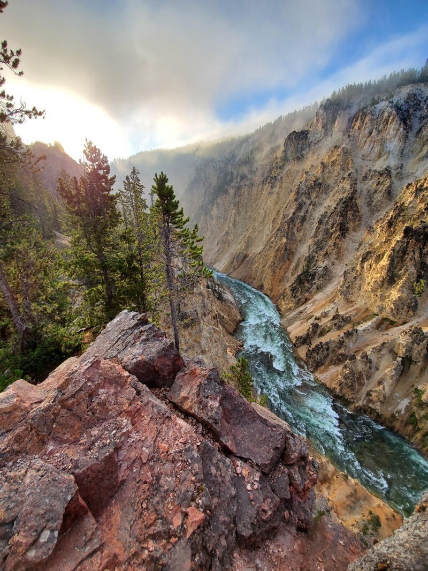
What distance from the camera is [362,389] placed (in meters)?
20.8

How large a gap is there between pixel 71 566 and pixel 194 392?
5056mm

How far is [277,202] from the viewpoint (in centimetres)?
6419

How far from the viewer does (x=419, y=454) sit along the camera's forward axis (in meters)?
16.4

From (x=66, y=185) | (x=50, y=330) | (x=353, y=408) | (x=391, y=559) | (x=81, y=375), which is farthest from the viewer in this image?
(x=353, y=408)

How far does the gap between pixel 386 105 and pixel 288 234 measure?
30085 mm

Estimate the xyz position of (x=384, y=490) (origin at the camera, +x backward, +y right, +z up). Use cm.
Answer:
(-1432, 1016, -1220)

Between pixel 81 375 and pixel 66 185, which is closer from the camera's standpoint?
pixel 81 375

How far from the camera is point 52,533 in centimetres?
469

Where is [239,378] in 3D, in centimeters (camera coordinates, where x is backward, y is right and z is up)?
(-1702, 180, -661)

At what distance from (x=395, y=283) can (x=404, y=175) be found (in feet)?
88.7

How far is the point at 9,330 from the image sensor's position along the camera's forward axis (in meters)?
14.1

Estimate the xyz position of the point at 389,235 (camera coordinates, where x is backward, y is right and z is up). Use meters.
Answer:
(-28.53, 20.81, 5.94)

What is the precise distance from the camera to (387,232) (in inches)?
1146

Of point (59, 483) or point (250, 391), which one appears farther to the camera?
point (250, 391)

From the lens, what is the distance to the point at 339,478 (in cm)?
1310

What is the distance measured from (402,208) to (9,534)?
37.7m

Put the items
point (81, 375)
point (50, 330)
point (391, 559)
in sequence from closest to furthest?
point (391, 559), point (81, 375), point (50, 330)

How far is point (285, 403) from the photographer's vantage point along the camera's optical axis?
70.9 ft

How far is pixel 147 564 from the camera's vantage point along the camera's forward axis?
5125 millimetres

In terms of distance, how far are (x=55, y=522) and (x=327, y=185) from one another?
55244 millimetres

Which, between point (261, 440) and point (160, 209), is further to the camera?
point (160, 209)

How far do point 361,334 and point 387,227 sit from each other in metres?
14.7
